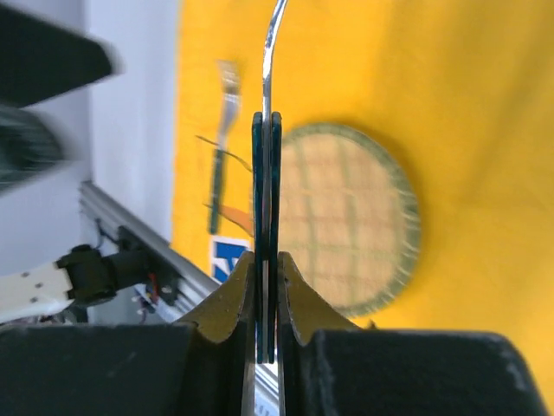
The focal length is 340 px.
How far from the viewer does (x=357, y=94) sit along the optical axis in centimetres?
28.2

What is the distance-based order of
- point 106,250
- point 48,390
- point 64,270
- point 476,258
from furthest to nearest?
point 106,250 > point 64,270 > point 476,258 > point 48,390

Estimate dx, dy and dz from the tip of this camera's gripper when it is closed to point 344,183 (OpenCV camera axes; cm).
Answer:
(6.4, -4.5, 15.1)

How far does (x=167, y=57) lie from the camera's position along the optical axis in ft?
1.492

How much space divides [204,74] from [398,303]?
33.3 centimetres

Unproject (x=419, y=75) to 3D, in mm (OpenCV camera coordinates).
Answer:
(105, -100, 248)

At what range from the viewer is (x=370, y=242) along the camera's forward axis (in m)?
0.294

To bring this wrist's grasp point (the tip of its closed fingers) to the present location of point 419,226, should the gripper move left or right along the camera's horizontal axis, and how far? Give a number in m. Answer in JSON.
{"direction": "right", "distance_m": 0.111}

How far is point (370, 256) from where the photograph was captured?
0.969 ft

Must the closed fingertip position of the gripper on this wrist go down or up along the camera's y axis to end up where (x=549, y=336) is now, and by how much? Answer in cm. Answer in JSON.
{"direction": "down", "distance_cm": 6.4}

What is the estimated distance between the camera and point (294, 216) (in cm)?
34.7

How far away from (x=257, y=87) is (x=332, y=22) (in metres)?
0.102

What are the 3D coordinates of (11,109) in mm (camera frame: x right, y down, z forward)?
(-61, -23, 77)

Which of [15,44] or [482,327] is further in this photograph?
[482,327]

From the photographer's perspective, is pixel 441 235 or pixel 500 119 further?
pixel 441 235

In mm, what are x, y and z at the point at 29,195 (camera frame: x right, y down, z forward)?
(-521, -33, 706)

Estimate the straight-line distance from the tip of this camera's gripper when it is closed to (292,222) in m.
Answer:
0.202

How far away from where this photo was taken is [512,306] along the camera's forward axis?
23.6cm

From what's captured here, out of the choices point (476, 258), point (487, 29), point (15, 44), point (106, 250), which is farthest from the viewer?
point (106, 250)

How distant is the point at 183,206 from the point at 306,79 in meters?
0.268

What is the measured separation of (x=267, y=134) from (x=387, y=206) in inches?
7.88

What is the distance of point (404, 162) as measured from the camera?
0.875ft

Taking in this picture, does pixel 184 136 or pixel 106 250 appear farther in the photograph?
pixel 106 250

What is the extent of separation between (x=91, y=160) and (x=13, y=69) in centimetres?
69.5

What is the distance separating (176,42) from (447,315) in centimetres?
43.6

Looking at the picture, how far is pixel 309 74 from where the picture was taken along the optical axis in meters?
0.311

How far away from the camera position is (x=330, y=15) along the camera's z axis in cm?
28.6
